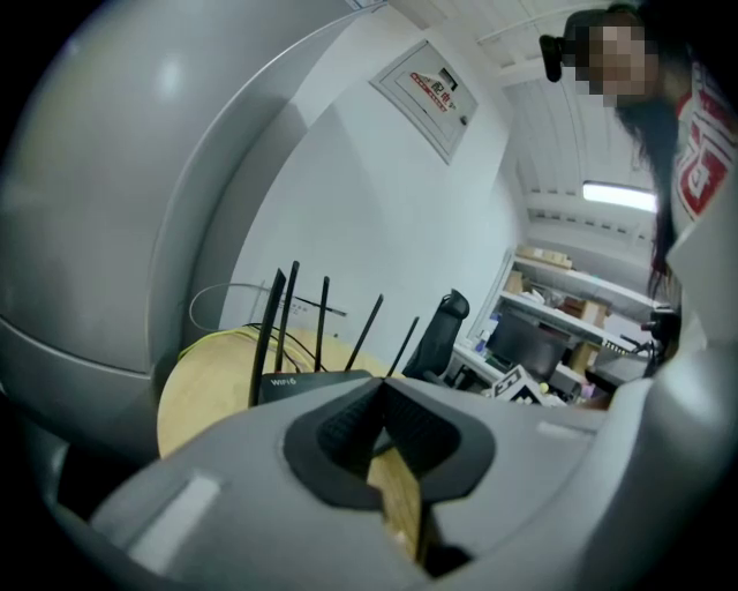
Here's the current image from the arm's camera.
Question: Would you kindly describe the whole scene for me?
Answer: This is a wide-angle view of a workspace with white walls, with a gripper with dark jaws in the foreground. Beyond it, a black router with antennas sits on a round light-coloured surface near a wall panel, and a black office chair stands by a cluttered desk with a monitor and shelves. A person with a blurred face is at the upper right, and a ceiling light is on.

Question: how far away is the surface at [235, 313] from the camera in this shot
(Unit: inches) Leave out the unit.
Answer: 17.8

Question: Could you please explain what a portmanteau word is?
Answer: It is a word made by blending parts of two or more words, such as "brunch" from "breakfast" and "lunch".

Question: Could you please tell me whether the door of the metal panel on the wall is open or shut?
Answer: It is shut.

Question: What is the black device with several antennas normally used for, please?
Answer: Providing a wireless internet connection.

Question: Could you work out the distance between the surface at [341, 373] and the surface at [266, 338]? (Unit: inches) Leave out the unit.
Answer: 8.2

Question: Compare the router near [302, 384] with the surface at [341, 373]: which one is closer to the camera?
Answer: router near [302, 384]

